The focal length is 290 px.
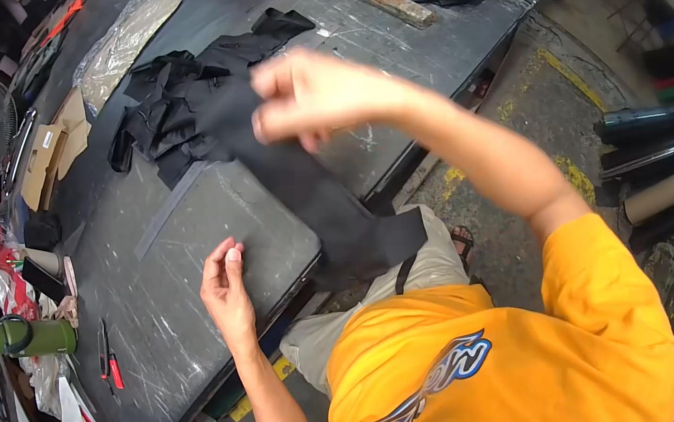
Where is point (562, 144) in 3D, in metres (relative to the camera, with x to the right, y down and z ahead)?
(1.240, -0.368, 1.229)

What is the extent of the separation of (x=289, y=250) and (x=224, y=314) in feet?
0.437

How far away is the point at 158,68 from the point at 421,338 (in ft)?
2.214

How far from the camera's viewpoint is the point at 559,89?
125.1 cm

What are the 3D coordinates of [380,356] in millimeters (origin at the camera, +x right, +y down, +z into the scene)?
(53, 188, 341)

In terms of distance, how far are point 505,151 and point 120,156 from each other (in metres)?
0.689

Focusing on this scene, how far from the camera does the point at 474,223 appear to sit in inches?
47.27

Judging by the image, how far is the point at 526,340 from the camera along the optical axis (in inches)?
8.14

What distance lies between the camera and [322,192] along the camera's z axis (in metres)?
0.307

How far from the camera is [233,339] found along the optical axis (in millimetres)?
344

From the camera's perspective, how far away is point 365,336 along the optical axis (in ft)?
1.253

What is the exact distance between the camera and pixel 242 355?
0.345 m

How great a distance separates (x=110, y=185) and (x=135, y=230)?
162 mm

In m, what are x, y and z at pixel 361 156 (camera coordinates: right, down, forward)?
(0.036, -0.082, 0.435)

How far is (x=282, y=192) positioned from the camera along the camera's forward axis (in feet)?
0.959

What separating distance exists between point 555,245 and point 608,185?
1.654 m

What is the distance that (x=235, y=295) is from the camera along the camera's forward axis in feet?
1.144
